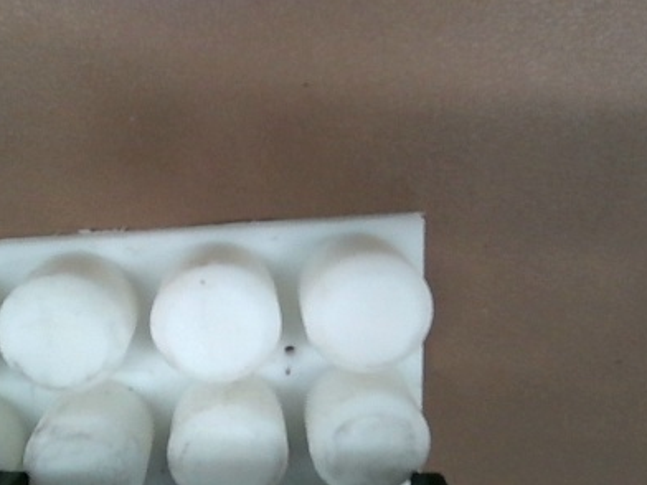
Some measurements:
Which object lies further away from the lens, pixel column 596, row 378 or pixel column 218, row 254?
pixel column 596, row 378
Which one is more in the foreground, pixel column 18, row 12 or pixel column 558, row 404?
pixel column 18, row 12
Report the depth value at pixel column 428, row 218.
0.153 m
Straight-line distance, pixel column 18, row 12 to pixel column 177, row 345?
0.077 m
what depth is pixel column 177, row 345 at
0.132 m
